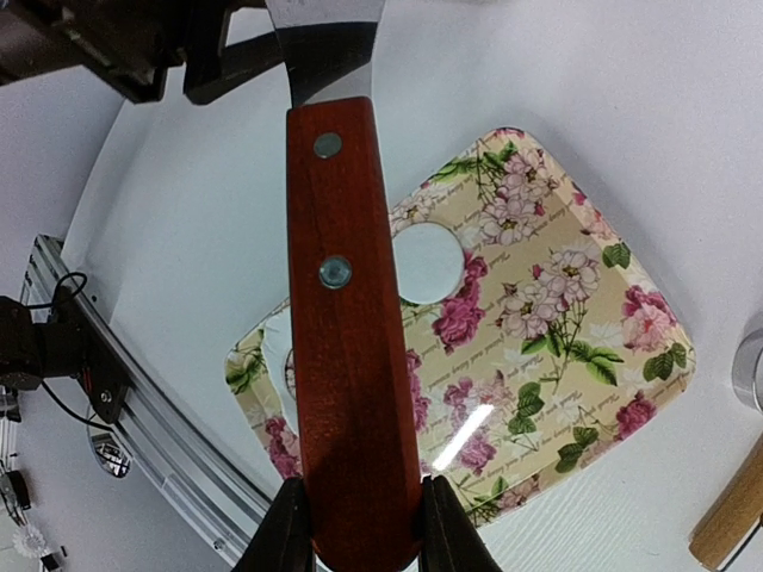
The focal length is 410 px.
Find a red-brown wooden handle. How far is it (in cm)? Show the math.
Location: (353, 390)
Edges: (293, 344), (402, 331)
Span in pixels = √((402 - 293)² + (344 - 331)²) = 110 px
Real span ≈ 2.3 cm
Distance from the camera = focal length · real span / span in pixels = 410 · 2.3 / 110 = 8.6 cm
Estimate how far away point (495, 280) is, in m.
0.261
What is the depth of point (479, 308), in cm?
26.3
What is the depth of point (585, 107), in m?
0.248
